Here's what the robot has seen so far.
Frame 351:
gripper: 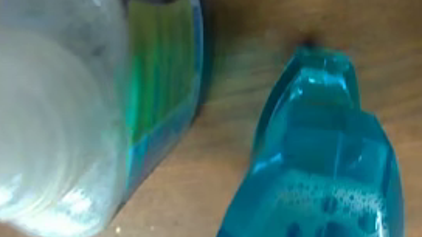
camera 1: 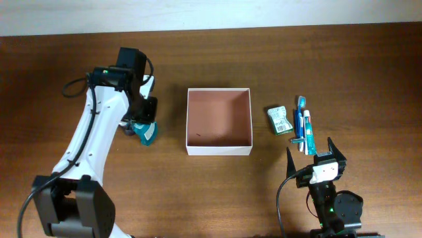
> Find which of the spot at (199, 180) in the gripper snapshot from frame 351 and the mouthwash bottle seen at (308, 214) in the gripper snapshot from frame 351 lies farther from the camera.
The spot at (199, 180) in the gripper snapshot from frame 351.
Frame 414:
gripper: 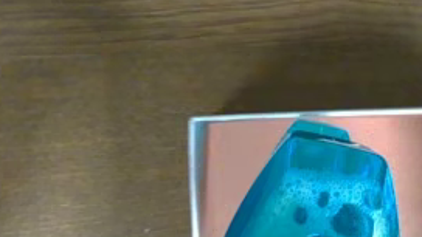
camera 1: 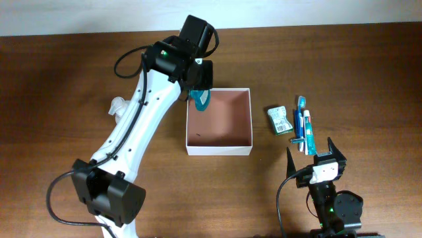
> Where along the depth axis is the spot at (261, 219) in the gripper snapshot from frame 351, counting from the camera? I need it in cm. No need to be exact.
Around 10 centimetres.
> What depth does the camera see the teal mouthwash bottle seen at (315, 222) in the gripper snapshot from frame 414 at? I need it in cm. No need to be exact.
Around 10 centimetres.
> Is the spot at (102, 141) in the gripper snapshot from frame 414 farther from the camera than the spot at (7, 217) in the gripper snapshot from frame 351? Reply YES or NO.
YES.
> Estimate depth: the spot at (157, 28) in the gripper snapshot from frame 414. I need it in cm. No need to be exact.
Around 32 centimetres.
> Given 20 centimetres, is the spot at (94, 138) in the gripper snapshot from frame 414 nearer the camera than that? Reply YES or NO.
NO.
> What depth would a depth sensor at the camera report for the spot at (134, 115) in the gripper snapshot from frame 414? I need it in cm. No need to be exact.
Around 32 centimetres.
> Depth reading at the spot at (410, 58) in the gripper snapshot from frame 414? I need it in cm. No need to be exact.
Around 31 centimetres.
